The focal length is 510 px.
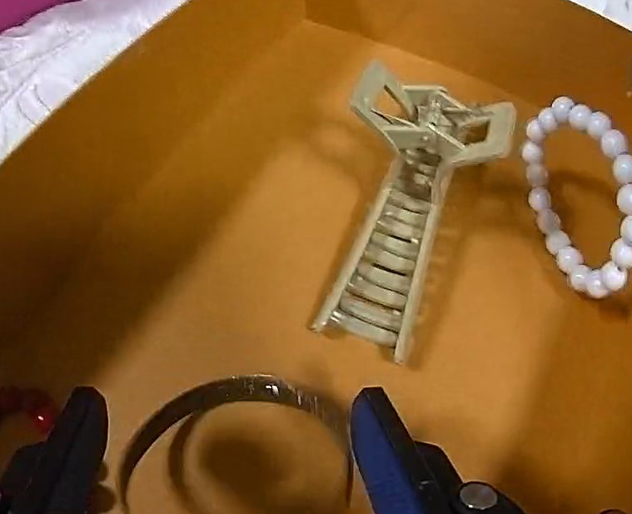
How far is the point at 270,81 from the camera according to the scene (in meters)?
0.23

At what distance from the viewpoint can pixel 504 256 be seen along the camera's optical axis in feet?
0.60

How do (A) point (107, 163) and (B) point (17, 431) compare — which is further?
(A) point (107, 163)

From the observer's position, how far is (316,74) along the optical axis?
0.764ft

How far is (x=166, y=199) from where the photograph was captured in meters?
0.19

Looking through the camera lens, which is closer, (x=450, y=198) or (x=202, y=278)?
(x=202, y=278)

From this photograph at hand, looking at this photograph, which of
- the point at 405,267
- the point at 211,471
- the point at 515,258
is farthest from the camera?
the point at 515,258

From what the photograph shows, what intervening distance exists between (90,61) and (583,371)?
28.3 cm

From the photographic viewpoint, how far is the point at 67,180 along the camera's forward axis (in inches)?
6.00

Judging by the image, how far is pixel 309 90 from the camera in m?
0.23

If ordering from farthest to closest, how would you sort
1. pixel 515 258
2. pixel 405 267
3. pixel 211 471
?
pixel 515 258
pixel 405 267
pixel 211 471

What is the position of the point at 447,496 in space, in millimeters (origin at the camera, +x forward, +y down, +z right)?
(80, 40, 24)

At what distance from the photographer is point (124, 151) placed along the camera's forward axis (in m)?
0.17

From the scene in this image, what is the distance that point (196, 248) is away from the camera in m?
0.18

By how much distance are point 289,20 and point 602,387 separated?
0.718ft

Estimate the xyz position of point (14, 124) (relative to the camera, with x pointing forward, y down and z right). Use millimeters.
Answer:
(217, -68, -148)

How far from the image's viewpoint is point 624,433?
14.6cm

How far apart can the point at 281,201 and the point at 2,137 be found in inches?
5.68

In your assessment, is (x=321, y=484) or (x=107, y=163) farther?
(x=107, y=163)

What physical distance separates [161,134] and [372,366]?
4.63 inches

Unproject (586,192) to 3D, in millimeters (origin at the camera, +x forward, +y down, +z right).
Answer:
(203, -28, 121)

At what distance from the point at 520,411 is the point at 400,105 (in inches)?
4.10
